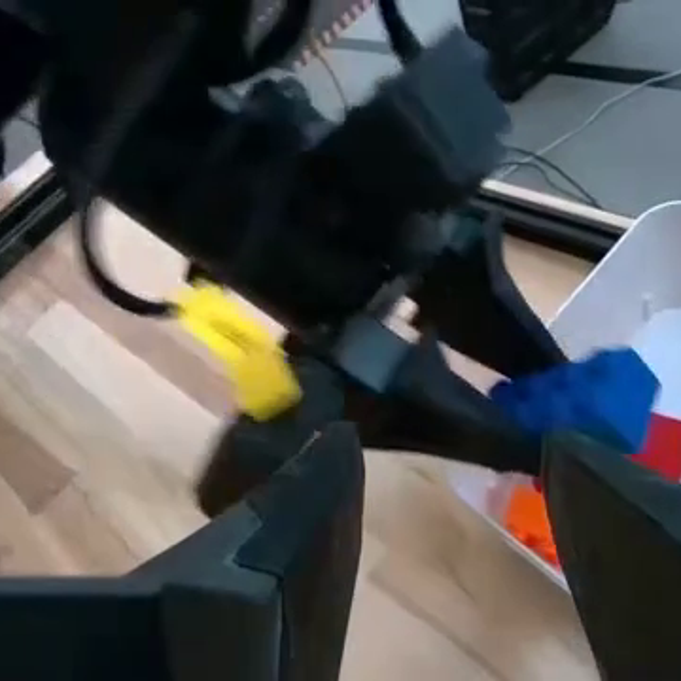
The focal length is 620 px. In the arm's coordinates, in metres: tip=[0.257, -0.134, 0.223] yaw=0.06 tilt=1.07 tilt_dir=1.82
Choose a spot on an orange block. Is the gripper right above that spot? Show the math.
Orange block: at (526, 521)
Going straight down, the gripper lands: below the picture
Error right in the picture ≈ -0.010 m
Error up in the picture ≈ 0.064 m
Picture right, in the arm's axes = (cos(yaw), sin(yaw)) = (cos(0.06), sin(0.06)) = (0.998, 0.060)
Picture up, in the arm's axes = (-sin(yaw), cos(yaw)) = (-0.060, 0.998)
Move = error right × picture right + error up × picture up = -0.010 × (0.998, 0.060) + 0.064 × (-0.060, 0.998) = (-0.014, 0.063) m
Goal = tip + move = (0.257, -0.134) + (-0.014, 0.063) = (0.243, -0.071) m
Length of the move = √((-0.014)² + 0.063²) = 0.065 m
Lined up (within 0.02 m)? 0.065 ≥ 0.02, so no
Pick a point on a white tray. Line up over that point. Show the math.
White tray: at (674, 301)
Going straight down, the gripper lands: below the picture
Error right in the picture ≈ 0.089 m
Error up in the picture ≈ 0.197 m
Picture right, in the arm's axes = (cos(yaw), sin(yaw)) = (cos(0.06), sin(0.06)) = (0.998, 0.060)
Picture up, in the arm's axes = (-sin(yaw), cos(yaw)) = (-0.060, 0.998)
Move = error right × picture right + error up × picture up = 0.089 × (0.998, 0.060) + 0.197 × (-0.060, 0.998) = (0.077, 0.202) m
Goal = tip + move = (0.257, -0.134) + (0.077, 0.202) = (0.334, 0.068) m
Length of the move = √(0.077² + 0.202²) = 0.216 m
Already lined up (within 0.02 m)? 0.216 ≥ 0.02, so no
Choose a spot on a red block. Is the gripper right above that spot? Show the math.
Red block: at (664, 453)
Going straight down, the gripper lands: below the picture
Error right in the picture ≈ 0.059 m
Error up in the picture ≈ 0.098 m
Picture right, in the arm's axes = (cos(yaw), sin(yaw)) = (cos(0.06), sin(0.06)) = (0.998, 0.060)
Picture up, in the arm's axes = (-sin(yaw), cos(yaw)) = (-0.060, 0.998)
Move = error right × picture right + error up × picture up = 0.059 × (0.998, 0.060) + 0.098 × (-0.060, 0.998) = (0.053, 0.101) m
Goal = tip + move = (0.257, -0.134) + (0.053, 0.101) = (0.310, -0.033) m
Length of the move = √(0.053² + 0.101²) = 0.114 m
Lined up (within 0.02 m)? 0.114 ≥ 0.02, so no
